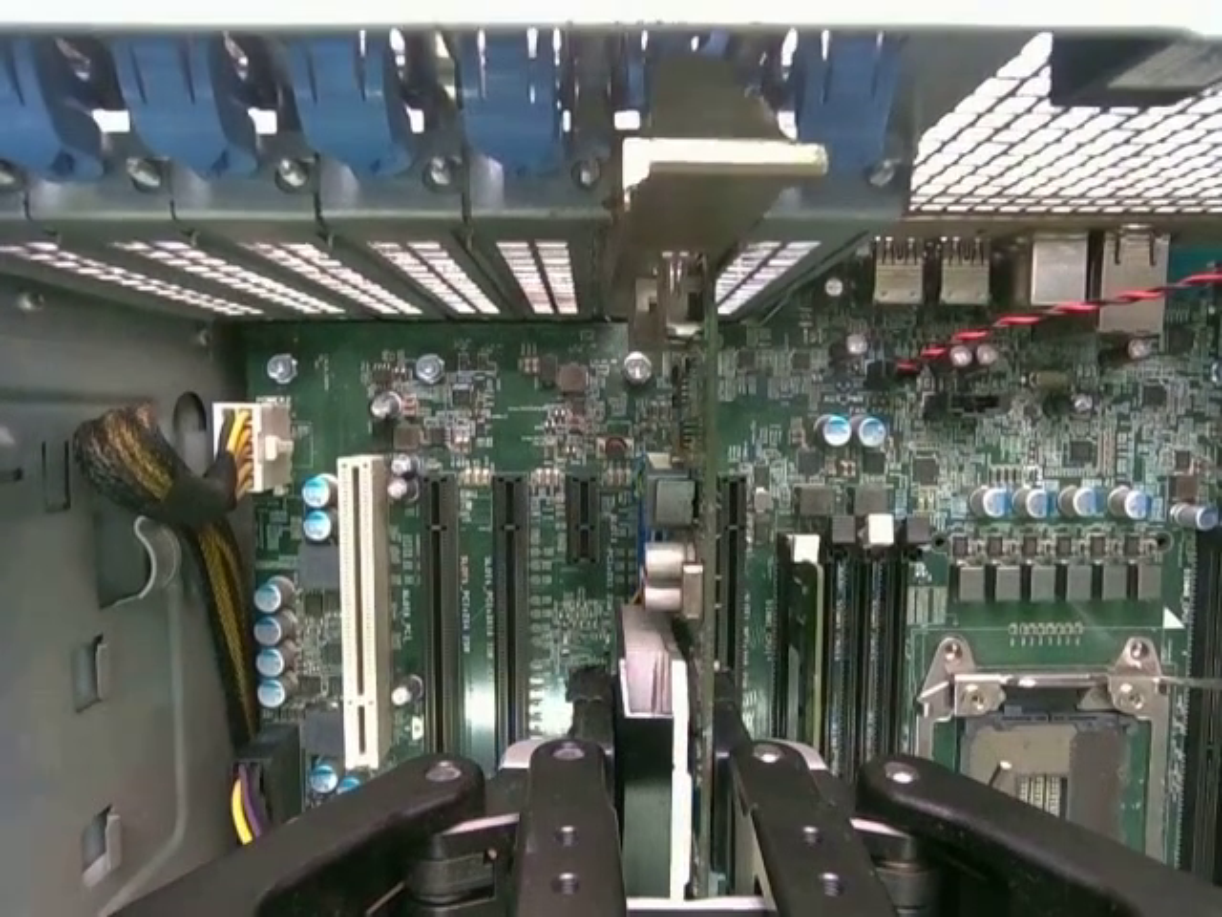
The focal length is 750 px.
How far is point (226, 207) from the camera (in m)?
0.10
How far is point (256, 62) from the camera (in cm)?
9.4
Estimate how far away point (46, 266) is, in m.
0.13
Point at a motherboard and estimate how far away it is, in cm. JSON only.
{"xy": [961, 516], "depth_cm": 21.7}
